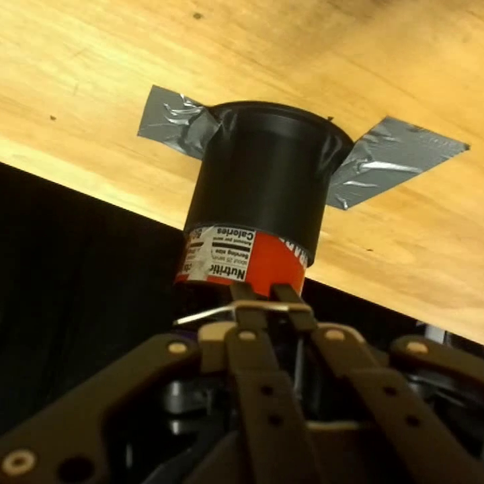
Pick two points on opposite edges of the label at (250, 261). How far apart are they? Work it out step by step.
True size: about 6.7 cm
Edge pixels: (185, 250), (304, 270)
Apparent size = sqrt((304 - 185)^2 + (270 - 250)^2) = 121 px
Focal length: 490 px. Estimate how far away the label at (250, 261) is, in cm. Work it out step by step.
Distance = focal length * true size / apparent size = 490 * 6.7 / 121 = 27.1 cm
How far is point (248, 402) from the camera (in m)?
0.09
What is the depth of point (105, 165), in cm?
41.3
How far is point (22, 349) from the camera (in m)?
0.63
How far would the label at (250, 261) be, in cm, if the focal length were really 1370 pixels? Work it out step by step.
Distance = focal length * true size / apparent size = 1370 * 6.7 / 121 = 75.9 cm
